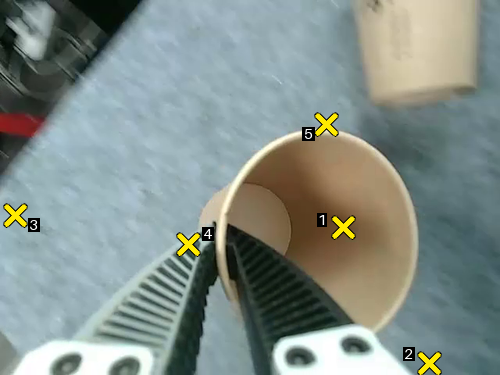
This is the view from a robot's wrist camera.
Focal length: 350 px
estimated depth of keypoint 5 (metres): 0.230
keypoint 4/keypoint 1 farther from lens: keypoint 1
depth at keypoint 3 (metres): 0.271
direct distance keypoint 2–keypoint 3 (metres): 0.305
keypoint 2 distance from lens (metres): 0.211
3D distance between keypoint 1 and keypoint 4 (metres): 0.088
